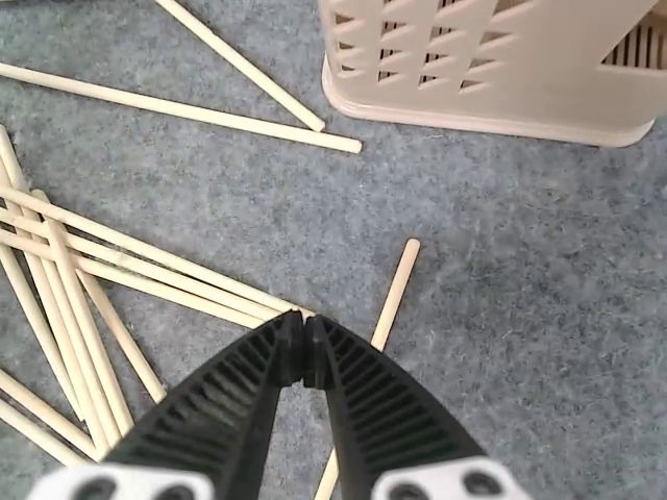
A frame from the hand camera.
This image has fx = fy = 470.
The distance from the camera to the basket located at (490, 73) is 6.5 inches.
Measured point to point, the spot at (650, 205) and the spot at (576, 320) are 2.3 inches apart.
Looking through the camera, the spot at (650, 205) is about 7.8 inches away.
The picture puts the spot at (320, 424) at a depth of 7.7 inches.
